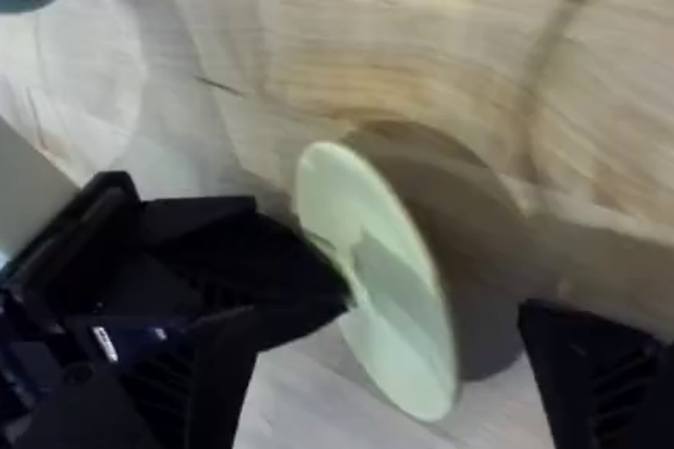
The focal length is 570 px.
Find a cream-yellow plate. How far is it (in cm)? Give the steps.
Position in the image: (356, 222)
Edge pixels: (328, 143), (436, 418)
Size in pixels = sqrt((436 - 328)^2 + (418 - 143)^2) = 295 px
True size ≈ 11.0 cm
Depth = focal length * true size / size in pixels = 570 * 11.0 / 295 = 21.3 cm
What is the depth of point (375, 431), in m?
0.30
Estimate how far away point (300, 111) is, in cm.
24.0
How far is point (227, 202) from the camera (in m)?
0.27
